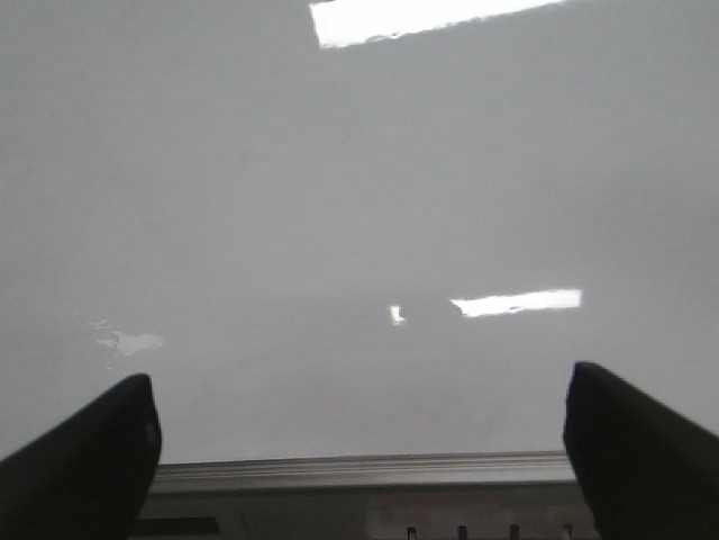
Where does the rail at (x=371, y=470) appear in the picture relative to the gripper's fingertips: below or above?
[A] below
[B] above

A

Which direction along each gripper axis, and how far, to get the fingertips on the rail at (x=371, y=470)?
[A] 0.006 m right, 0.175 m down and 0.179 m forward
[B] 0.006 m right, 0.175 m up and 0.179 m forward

A

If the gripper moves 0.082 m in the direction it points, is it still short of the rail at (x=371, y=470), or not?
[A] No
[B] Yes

B

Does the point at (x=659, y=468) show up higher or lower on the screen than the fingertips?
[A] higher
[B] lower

B

